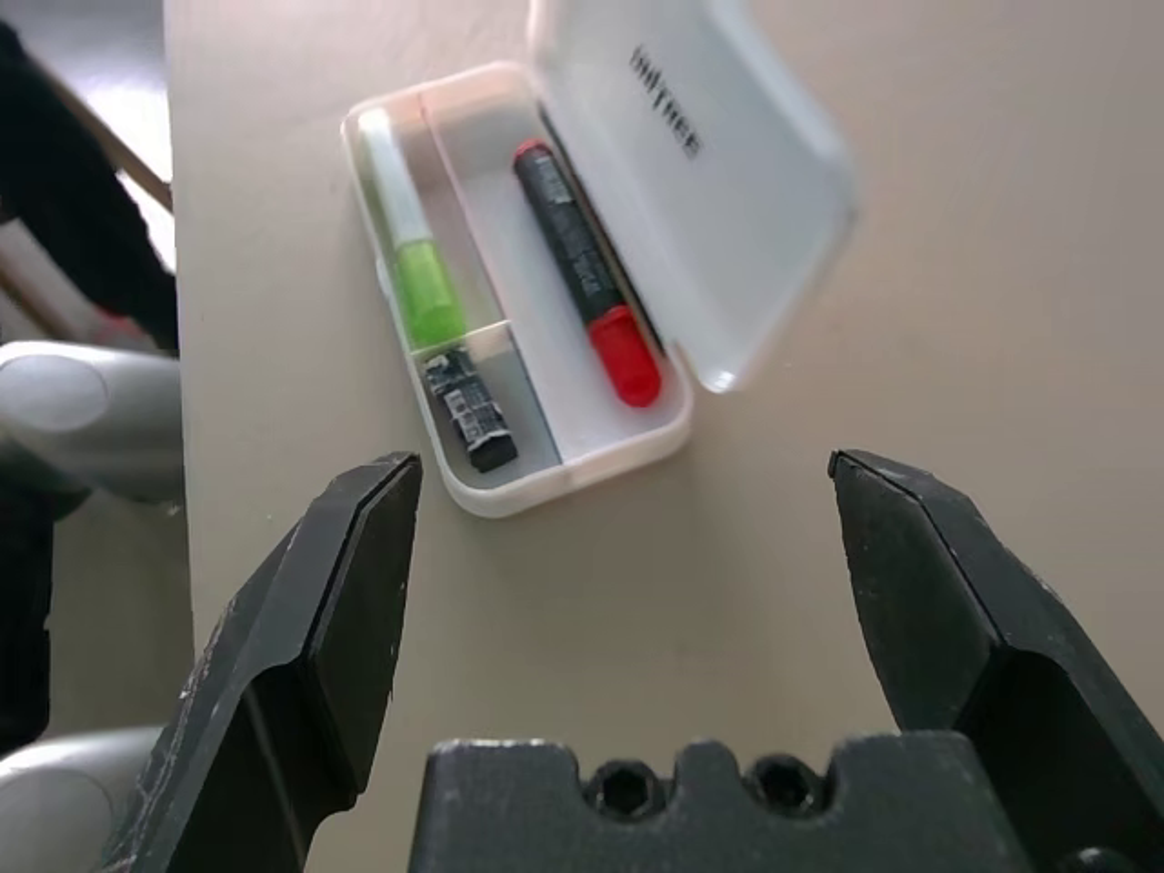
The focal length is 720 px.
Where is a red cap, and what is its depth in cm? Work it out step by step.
Pixel: (615, 337)
Opposite edges: (605, 316), (649, 404)
Apparent size = sqrt((649 - 605)^2 + (404 - 316)^2) = 98 px
Physical size: about 3.5 cm
Distance = focal length * physical size / apparent size = 720 * 3.5 / 98 = 25.7 cm
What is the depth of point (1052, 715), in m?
0.074
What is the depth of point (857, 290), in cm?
27.2
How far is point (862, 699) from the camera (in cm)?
20.5
